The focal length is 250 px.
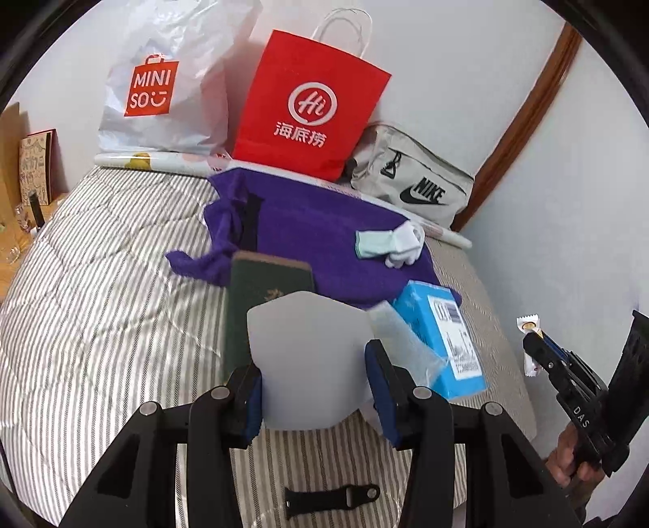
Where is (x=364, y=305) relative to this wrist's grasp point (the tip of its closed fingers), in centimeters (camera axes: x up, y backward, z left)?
(0.5, -18.7, -5.6)

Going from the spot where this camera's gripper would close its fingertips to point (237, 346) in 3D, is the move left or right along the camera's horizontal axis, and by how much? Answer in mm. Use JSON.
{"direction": "left", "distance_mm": 58}

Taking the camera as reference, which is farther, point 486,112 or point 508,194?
point 508,194

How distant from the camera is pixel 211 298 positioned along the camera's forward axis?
0.245 m

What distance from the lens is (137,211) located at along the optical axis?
266 mm

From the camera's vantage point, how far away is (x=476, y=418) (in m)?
0.062

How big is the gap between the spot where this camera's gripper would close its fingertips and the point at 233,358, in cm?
6.7

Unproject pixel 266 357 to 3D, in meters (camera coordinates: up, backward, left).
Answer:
(-0.033, -0.105, 0.024)

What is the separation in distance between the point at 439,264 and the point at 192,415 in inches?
21.02

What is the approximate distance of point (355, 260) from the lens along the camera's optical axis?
1.206ft

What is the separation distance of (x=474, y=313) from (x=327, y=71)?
21.18 inches

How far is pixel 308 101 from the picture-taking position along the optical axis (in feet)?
1.149

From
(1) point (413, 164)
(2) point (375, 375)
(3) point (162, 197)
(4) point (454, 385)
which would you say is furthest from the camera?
(1) point (413, 164)

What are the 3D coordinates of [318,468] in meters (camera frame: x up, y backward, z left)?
(-0.167, -0.179, 0.002)

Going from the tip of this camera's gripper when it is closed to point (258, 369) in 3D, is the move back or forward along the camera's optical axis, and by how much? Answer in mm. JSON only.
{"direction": "back", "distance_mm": 31}

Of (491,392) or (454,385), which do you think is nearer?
(454,385)

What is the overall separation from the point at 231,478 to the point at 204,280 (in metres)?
0.237

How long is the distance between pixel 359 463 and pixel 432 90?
28.85 inches

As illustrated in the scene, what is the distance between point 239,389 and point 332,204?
38.4cm

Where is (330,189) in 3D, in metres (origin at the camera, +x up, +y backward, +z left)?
(0.163, -0.420, -0.018)

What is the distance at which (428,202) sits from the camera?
20.30 inches

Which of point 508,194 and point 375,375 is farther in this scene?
point 508,194

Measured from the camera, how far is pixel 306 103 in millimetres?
353

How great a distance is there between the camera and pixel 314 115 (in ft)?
1.229

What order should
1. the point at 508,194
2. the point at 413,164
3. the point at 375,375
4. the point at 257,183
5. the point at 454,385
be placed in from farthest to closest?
the point at 508,194 > the point at 413,164 > the point at 257,183 > the point at 454,385 > the point at 375,375

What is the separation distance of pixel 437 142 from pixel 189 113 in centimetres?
61.2

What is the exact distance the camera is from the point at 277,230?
0.343m
